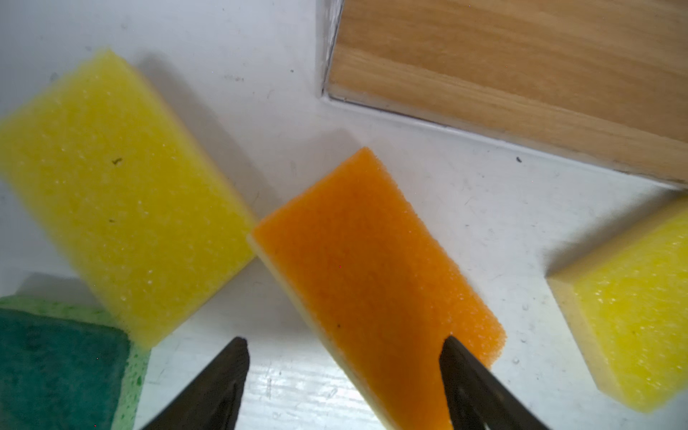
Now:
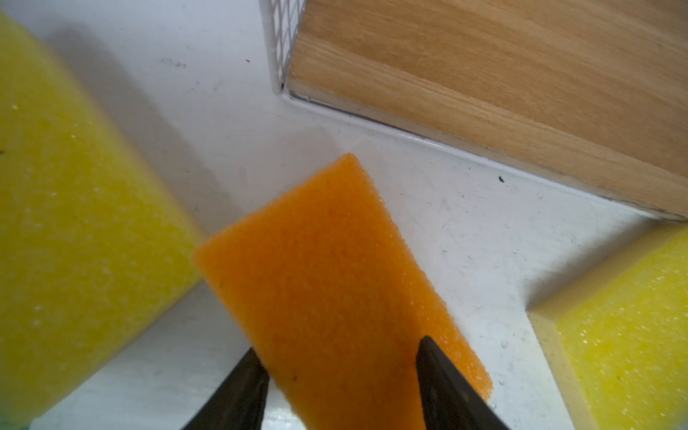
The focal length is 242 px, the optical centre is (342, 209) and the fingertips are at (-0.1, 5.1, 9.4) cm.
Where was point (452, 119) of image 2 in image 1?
[471, 108]
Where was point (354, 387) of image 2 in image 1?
[388, 335]
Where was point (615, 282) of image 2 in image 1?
[630, 248]
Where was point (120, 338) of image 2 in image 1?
[202, 296]
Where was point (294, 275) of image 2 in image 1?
[330, 244]
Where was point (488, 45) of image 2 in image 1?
[503, 38]
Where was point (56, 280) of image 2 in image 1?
[159, 252]
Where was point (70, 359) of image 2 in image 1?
[172, 308]
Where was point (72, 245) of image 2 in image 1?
[168, 228]
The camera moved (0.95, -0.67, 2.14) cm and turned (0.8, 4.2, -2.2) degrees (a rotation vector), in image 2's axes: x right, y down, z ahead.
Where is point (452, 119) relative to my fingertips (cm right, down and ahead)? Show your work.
In image 1: (471, 108)
Lens distortion: small
With the camera's turn undone = (471, 108) rotated by (-0.8, -4.2, 2.2) degrees = (452, 120)
Disparity in y = 120 - 119 = 1 px, too small to triangulate
Estimated depth ≈ 11.9 cm
Right of the camera ≈ 5.4 cm
Down from the camera ≈ -4.2 cm
Offset = (right, down, depth) - fingertips = (5.4, -4.2, 11.9) - (-0.1, 5.1, 9.4) = (5.5, -9.3, 2.5) cm
If I closed now, would that point be between the fingertips? no
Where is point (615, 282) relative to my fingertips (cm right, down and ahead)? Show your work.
In image 1: (630, 248)
Lens distortion: small
With the camera's turn undone = (630, 248) rotated by (-0.8, -4.2, 2.2) degrees = (590, 258)
Disparity in x = 590 - 615 = -25 px
Pixels from centre = 590 - 342 = 248 px
Depth = (focal length × move right - pixels from centre × move ahead) / disparity = (242 × 0.95 - 248 × 2.14) / (-25) = (229.9 - 530.72) / (-25) = -300.82 / (-25) = 12.0 cm
Right of the camera ≈ 13.6 cm
Down from the camera ≈ 3.4 cm
Offset = (right, down, depth) - fingertips = (13.6, 3.4, 12.0) - (-0.1, 5.1, 9.4) = (13.7, -1.7, 2.6) cm
If I closed now, would that point be between the fingertips? no
